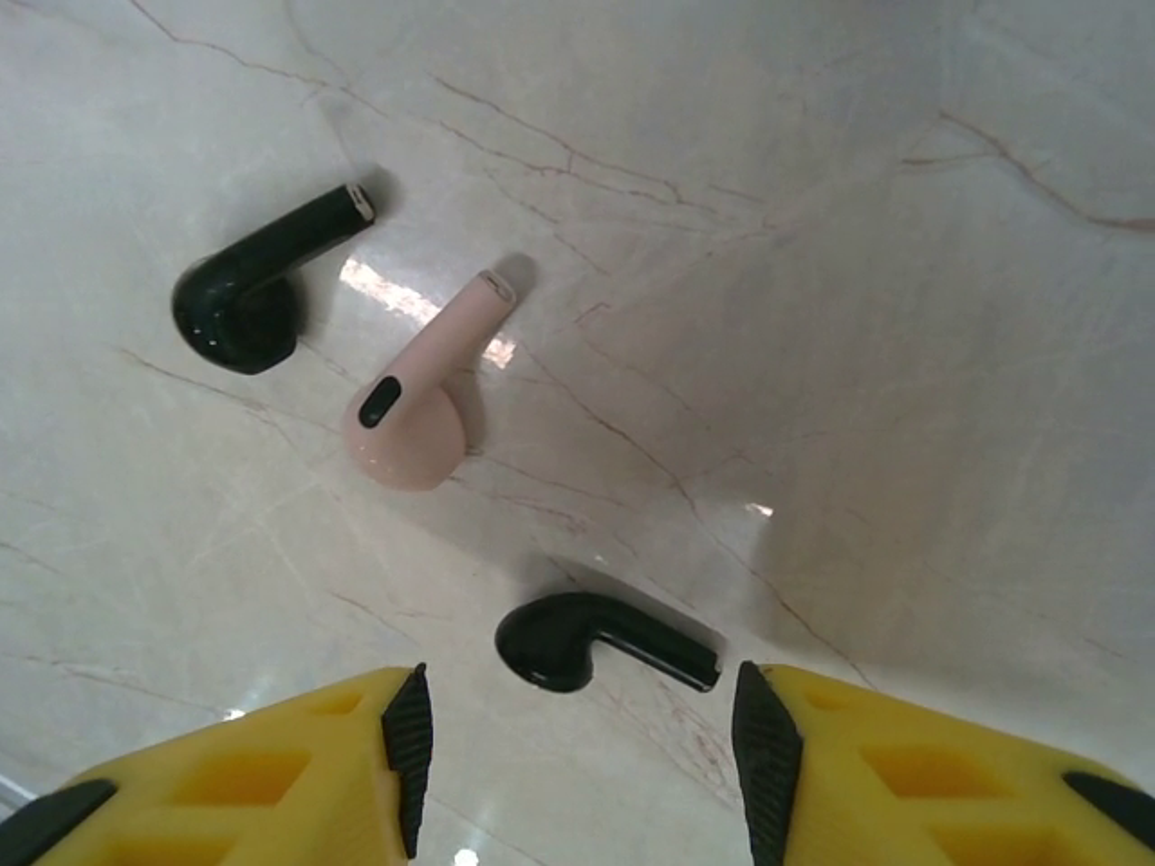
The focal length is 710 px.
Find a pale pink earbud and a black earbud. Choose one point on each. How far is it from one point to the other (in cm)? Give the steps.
Pale pink earbud: pixel (403, 423), depth ≈ 8.9 cm
Black earbud: pixel (547, 635), depth ≈ 10.3 cm
Gap across the image ≈ 3.5 cm
Depth gap = 10.3 − 8.9 = 1.4 cm
Total distance = √(gap across the image² + depth gap²) = √(3.5² + 1.4²) = 3.8 cm
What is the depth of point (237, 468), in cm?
11.7
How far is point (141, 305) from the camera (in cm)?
10.8
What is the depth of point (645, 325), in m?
0.086
